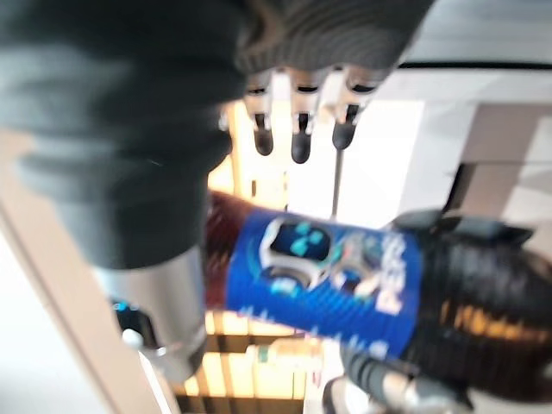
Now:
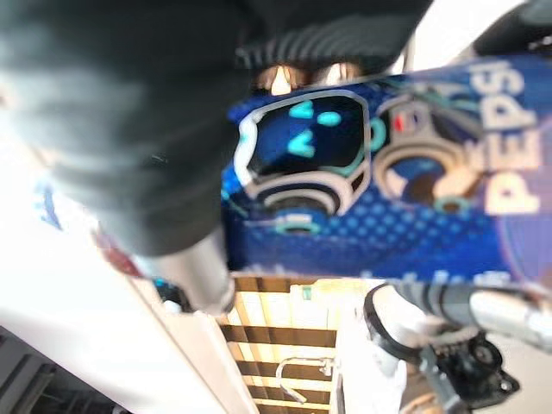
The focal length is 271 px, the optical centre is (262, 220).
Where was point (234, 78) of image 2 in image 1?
on the gripper
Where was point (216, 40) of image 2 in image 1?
on the gripper
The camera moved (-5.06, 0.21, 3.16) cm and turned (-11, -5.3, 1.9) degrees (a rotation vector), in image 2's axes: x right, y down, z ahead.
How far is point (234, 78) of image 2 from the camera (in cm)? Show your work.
Same point in image 1: it moves with the camera, so can't triangulate
Estimated depth ≈ 5.5 cm
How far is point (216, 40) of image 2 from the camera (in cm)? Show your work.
Same point in image 1: it moves with the camera, so can't triangulate
Estimated depth ≈ 4.9 cm
